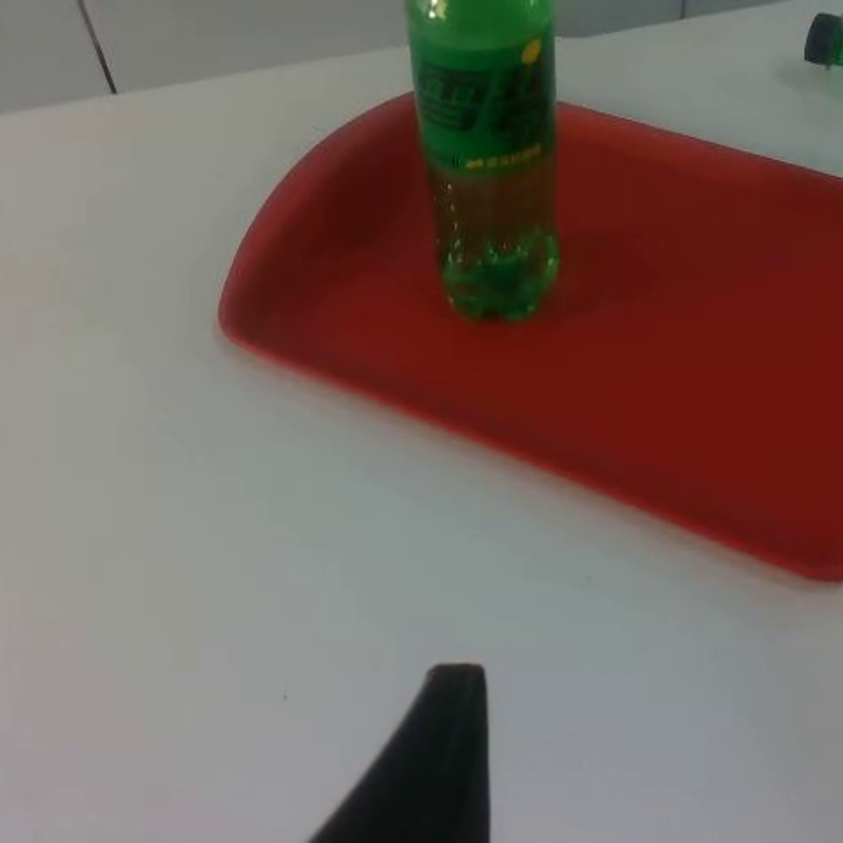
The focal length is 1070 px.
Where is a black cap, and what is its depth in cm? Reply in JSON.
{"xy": [828, 34], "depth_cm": 65.2}
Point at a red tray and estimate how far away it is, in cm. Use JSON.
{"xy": [768, 352], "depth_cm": 53.6}
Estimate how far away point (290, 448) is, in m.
0.51
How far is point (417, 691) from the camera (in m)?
0.43
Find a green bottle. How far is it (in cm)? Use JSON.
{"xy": [483, 60], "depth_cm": 43.7}
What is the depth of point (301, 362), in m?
0.53
